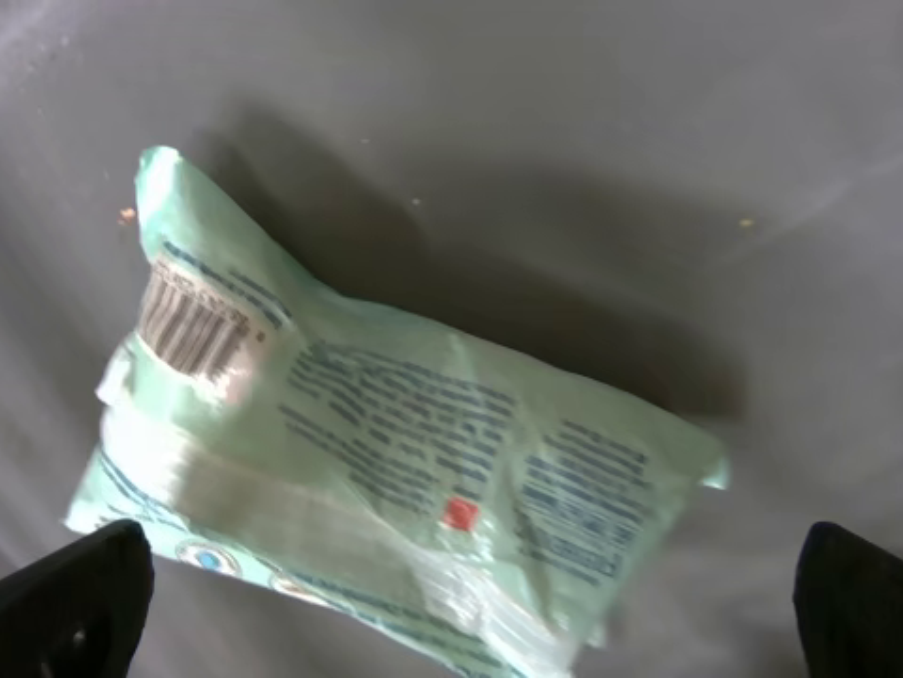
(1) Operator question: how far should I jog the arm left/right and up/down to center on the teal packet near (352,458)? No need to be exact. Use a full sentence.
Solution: For the TCP to aim directly at the teal packet, the required in-plane correction is 0.02m to the left and 0.00m up.
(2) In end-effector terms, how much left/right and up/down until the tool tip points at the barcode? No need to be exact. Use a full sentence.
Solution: The lateral and vertical move bringing the gripper in line with the barcode is 0.05m to the left and 0.03m up.
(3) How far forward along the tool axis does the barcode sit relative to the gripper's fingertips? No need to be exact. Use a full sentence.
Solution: Projected onto the approach axis, the distance from the fingertips to the barcode comes to 0.03m.
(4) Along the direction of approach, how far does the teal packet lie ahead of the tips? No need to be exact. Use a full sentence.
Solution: The gripper's remaining advance to be level with the teal packet is 0.02m.
